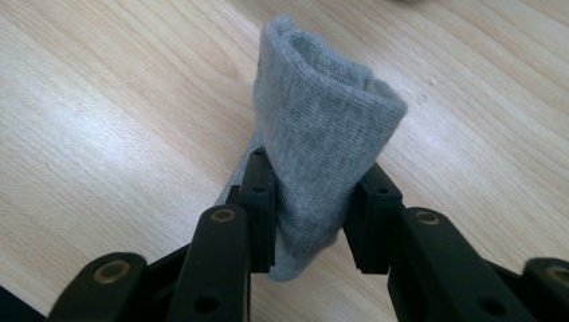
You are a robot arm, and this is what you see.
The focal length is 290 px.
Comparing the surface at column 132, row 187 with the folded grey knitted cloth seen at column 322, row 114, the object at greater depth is the surface at column 132, row 187.
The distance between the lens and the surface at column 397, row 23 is 13.4 cm.
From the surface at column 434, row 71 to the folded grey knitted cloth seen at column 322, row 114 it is 9.4 cm.
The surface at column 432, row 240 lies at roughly 6.2 cm from the camera.
